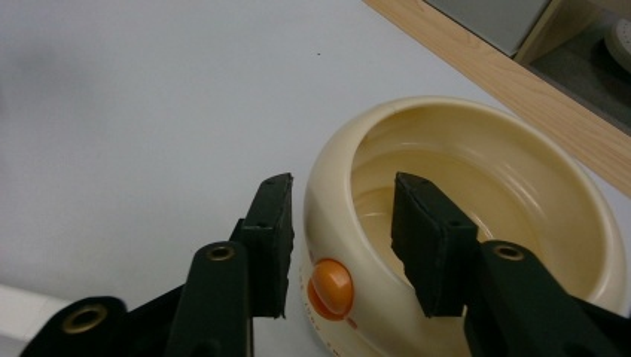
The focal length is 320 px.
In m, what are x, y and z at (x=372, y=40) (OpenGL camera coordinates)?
(0.056, 0.134, -0.314)

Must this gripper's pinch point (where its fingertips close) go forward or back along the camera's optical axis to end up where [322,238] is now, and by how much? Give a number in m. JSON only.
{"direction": "back", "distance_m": 0.023}

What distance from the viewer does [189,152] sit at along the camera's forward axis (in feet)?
0.740

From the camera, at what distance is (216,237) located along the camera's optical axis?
19.2 cm

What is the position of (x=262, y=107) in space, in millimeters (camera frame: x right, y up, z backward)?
(-41, 55, -254)

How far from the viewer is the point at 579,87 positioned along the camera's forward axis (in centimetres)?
132.7

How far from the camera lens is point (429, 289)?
0.074 metres

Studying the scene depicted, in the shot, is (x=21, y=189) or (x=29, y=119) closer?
(x=21, y=189)

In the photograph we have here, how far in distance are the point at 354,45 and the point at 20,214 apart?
28.6 centimetres

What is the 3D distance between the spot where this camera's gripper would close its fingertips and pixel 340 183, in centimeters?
1.8

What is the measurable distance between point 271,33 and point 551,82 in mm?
1470

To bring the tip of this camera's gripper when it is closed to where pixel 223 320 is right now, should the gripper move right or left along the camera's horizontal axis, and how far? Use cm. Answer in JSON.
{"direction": "left", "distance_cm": 2.3}

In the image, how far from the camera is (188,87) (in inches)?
10.30

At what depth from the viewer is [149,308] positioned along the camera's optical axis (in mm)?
63

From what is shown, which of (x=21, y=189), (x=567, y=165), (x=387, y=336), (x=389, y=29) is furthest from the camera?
(x=389, y=29)

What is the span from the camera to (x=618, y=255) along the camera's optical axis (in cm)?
9.9

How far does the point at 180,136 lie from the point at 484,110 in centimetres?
19.5

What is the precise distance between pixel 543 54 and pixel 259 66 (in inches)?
63.84

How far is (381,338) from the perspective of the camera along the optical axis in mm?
80

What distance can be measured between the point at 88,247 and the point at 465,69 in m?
0.352

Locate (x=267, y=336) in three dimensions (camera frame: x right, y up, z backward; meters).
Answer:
(-0.024, -0.081, -0.164)

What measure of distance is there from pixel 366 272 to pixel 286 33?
28.5 cm

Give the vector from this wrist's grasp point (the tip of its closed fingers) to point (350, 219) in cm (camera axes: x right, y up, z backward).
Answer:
(0.1, -0.5, 2.4)

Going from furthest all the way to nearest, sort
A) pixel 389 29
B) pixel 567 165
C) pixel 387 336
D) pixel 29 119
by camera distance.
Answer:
1. pixel 389 29
2. pixel 29 119
3. pixel 567 165
4. pixel 387 336

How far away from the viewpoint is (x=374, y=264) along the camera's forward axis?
0.083 m

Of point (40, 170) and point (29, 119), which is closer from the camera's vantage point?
point (40, 170)

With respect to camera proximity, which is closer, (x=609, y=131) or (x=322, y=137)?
(x=322, y=137)
